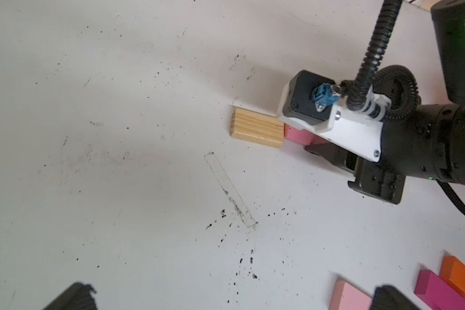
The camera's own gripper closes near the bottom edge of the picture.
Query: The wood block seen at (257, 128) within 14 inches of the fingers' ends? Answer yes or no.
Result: Yes
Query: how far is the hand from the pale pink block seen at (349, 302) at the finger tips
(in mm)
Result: About 236 millimeters.
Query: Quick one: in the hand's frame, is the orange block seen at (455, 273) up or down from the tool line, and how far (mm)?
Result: The up/down offset of the orange block seen at (455, 273) from the tool axis, in the tool frame, is 191 millimeters down.
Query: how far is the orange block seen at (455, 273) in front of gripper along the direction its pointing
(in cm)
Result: Still 16.3 centimeters.
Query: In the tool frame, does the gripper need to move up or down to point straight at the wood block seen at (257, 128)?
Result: In the gripper's own frame, pointing straight at the wood block seen at (257, 128) requires the gripper to move down.
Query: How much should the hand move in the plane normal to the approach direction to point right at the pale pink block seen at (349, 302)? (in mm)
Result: You'd move 111 millimeters to the right and 172 millimeters down.
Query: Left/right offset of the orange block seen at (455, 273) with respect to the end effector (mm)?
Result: 252 millimeters to the right.
